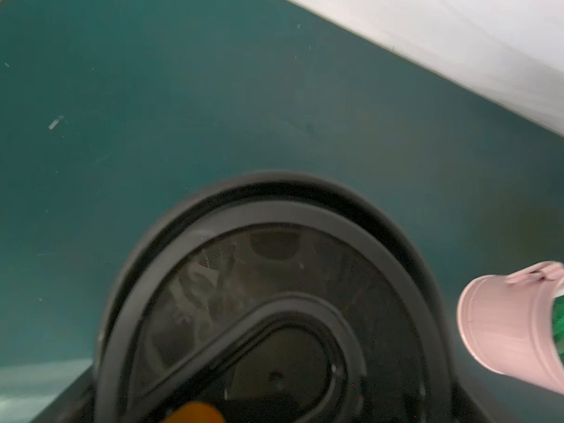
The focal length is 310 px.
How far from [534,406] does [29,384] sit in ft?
1.67

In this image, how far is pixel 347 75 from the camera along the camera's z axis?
1.347ft

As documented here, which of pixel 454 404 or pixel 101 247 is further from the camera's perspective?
pixel 101 247

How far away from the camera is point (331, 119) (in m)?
0.40

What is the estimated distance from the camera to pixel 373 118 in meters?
0.40

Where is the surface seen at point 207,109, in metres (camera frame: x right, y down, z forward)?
(-0.094, -0.121, 0.380)

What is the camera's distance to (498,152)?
411 millimetres

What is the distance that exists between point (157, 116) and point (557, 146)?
516 mm

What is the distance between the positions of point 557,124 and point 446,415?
495 mm

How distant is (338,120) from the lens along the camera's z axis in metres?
0.40

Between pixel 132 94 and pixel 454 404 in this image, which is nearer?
pixel 454 404

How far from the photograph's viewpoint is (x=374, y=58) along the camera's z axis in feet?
1.38

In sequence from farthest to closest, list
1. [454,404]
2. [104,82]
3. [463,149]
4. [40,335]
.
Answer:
1. [463,149]
2. [104,82]
3. [40,335]
4. [454,404]

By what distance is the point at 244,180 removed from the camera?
0.260ft

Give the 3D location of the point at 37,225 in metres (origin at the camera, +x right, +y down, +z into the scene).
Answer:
(-0.268, 0.014, 0.332)

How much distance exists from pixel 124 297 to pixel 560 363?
0.32m

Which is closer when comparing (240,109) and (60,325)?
(60,325)

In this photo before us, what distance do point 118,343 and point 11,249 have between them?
1.175 ft

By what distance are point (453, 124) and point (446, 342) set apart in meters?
0.40

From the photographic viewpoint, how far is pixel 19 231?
1.077 ft

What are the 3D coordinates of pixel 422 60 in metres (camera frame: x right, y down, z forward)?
(0.192, -0.195, 0.426)

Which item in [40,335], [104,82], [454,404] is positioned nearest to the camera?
[454,404]

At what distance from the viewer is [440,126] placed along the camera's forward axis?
40.9cm
